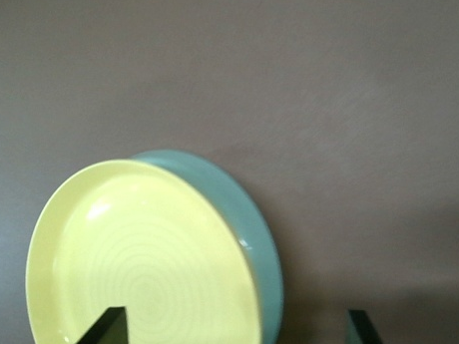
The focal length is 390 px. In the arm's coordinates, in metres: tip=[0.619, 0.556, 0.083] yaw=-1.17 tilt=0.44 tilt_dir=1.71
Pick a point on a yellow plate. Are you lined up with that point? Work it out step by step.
Yellow plate: at (128, 237)
Going straight down, the gripper lands at: (302, 276)
Offset right in the picture ≈ -0.122 m
Offset up in the picture ≈ 0.020 m
Picture right, in the arm's axes = (cos(yaw), sin(yaw)) = (cos(-1.17), sin(-1.17)) = (0.390, -0.921)
Picture up, in the arm's axes = (-sin(yaw), cos(yaw)) = (0.921, 0.390)
Move = offset right · picture right + offset up · picture up = -0.122 · (0.390, -0.921) + 0.020 · (0.921, 0.390) = (-0.029, 0.120) m
New position = tip + move = (0.619, 0.556) + (-0.029, 0.120) = (0.590, 0.676) m
Distance to move = √((-0.029)² + 0.120²) = 0.123 m
Lined up (within 0.02 m)? 0.123 ≥ 0.02, so no
